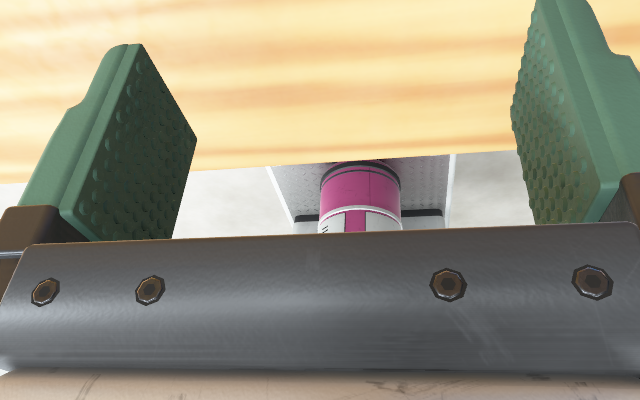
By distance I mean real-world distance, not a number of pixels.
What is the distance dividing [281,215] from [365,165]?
87.0 cm

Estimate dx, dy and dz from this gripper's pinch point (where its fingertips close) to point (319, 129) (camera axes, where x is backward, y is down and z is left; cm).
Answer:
(-31.6, -3.4, 0.5)

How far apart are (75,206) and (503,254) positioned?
3.11 inches

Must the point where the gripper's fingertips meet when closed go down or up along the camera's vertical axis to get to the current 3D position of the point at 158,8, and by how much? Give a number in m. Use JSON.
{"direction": "up", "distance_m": 0.108}

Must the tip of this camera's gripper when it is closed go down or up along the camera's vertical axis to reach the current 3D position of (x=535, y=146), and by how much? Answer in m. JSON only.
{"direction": "down", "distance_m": 0.020}

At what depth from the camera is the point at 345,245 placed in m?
0.069

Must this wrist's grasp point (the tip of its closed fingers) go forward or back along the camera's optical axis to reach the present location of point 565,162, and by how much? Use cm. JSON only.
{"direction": "back", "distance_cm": 3.9}

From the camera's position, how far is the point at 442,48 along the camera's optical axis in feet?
1.179

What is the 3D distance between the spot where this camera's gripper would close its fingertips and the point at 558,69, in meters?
0.056

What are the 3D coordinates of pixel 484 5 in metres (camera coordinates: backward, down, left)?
(-0.327, -0.136, -0.115)

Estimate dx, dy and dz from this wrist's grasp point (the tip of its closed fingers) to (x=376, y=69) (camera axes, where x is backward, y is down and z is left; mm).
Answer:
(-252, -73, -41)

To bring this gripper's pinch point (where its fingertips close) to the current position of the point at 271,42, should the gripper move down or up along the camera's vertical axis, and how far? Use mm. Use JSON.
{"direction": "up", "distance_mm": 89}

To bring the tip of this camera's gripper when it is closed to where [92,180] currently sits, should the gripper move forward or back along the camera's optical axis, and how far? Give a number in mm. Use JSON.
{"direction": "back", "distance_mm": 29}

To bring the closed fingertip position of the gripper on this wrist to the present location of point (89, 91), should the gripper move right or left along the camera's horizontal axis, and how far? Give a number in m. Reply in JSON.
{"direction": "left", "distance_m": 0.059}

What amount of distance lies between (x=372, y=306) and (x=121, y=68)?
0.089 meters

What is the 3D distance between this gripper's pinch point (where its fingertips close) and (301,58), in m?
0.260

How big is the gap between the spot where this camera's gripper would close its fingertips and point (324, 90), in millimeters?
281

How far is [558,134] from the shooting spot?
0.093 metres

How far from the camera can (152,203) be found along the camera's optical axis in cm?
12.1

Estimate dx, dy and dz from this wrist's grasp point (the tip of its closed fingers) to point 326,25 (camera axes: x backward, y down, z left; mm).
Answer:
(-220, -97, -1)
